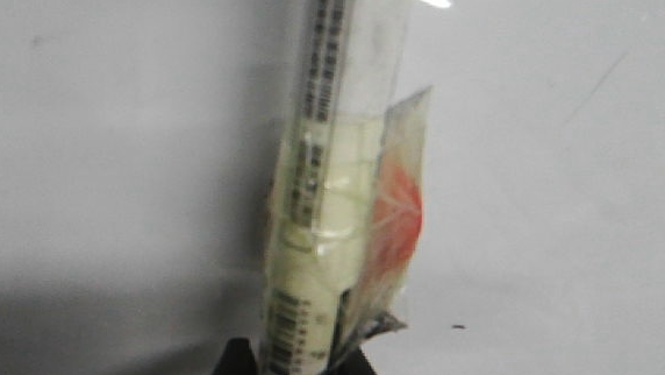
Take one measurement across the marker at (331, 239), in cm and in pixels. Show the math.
True size ≈ 1.5 cm
Endpoints: (272, 230), (368, 245)
Size in pixels = √((368 − 272)² + (245 − 230)²) = 97 px
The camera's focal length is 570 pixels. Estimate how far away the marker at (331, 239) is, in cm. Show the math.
Depth = focal length × true size ÷ size in pixels = 570 × 1.5 ÷ 97 = 8.8 cm
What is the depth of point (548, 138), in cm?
12.5
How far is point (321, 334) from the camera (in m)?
0.093
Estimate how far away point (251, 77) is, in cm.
11.6
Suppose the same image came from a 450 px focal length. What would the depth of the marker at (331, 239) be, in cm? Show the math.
Depth = focal length × true size ÷ size in pixels = 450 × 1.5 ÷ 97 = 7.0 cm
